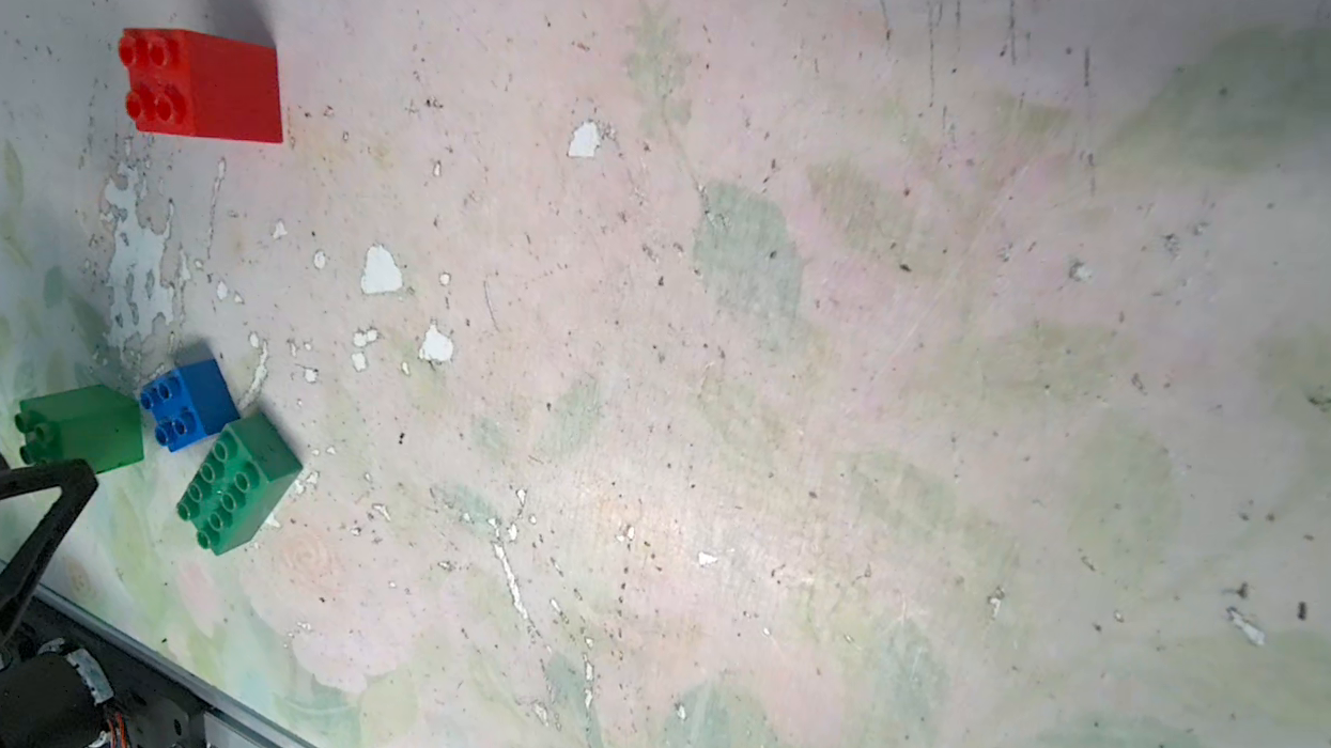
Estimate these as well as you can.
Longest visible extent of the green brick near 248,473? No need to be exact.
7 cm

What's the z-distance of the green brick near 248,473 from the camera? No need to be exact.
32 cm

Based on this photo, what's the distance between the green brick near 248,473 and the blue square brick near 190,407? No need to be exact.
4 cm

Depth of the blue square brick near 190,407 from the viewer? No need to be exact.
33 cm

